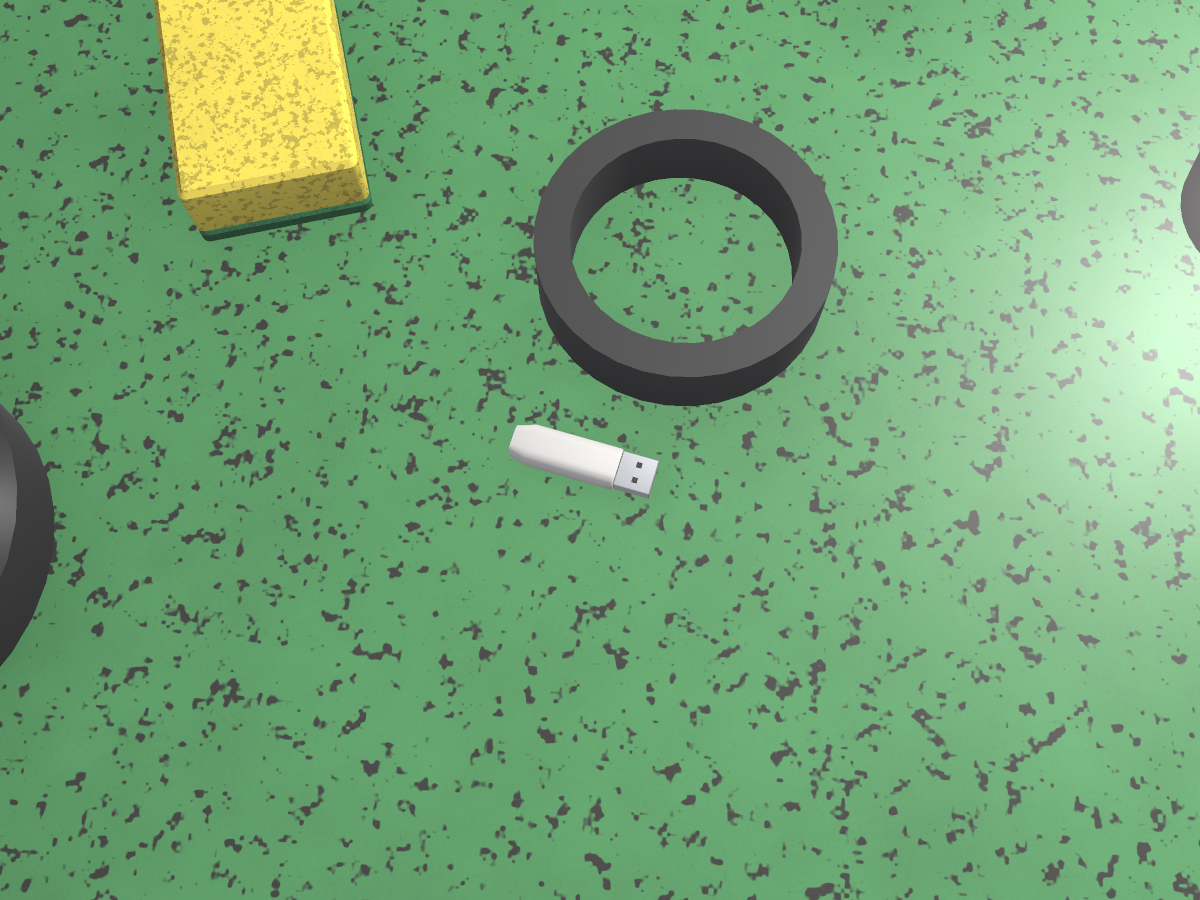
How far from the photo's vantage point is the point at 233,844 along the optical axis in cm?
37.1

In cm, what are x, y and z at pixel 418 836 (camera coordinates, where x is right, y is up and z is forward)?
(-5.3, -11.4, 37.1)

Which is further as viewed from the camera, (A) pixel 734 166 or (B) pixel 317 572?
(A) pixel 734 166

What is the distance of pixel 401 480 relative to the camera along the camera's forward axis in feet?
1.345

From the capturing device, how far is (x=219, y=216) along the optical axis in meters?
0.427

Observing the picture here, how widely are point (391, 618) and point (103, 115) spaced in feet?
0.720

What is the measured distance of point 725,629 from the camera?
0.392 metres

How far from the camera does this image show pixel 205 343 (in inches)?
16.84

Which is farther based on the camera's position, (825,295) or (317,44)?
(317,44)

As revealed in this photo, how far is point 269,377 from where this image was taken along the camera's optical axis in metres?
0.423

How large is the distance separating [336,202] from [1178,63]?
310 millimetres

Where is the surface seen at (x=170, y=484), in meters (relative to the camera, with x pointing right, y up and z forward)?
(-0.140, -0.011, 0.410)

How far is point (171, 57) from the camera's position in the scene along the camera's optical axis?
432 millimetres

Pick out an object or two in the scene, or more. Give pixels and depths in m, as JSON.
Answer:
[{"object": "sponge", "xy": [260, 114], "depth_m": 0.423}]

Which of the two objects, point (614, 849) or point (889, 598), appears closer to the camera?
point (614, 849)

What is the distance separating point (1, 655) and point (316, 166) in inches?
7.17

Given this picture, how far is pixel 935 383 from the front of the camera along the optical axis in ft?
1.379
